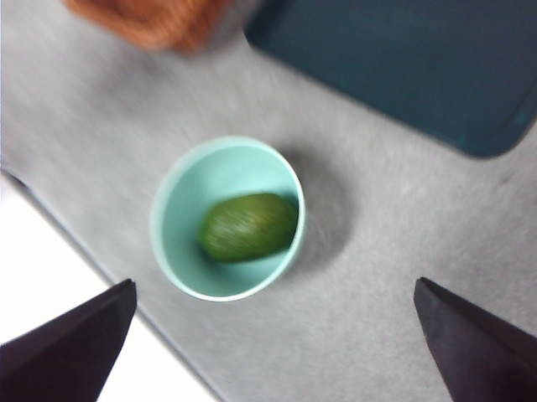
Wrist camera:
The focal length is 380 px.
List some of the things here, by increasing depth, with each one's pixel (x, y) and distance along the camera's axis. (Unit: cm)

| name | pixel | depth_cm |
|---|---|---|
| green avocado | [253, 226] | 27.3 |
| dark green tray | [462, 73] | 29.2 |
| mint green bowl | [216, 170] | 30.7 |

